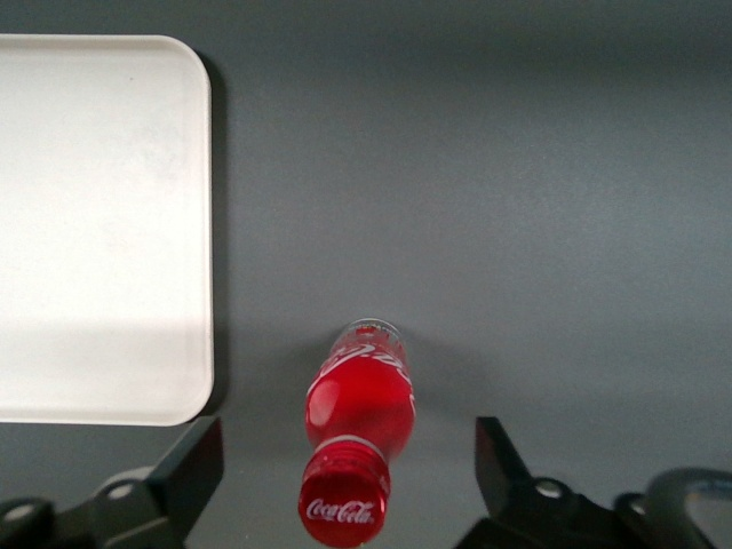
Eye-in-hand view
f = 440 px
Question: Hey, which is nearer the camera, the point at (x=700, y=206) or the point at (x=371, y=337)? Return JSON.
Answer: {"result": "point at (x=371, y=337)"}

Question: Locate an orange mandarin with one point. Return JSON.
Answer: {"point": null}

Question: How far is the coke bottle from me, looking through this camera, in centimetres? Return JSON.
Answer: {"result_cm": 16.2}

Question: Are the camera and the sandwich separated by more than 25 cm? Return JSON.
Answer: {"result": null}

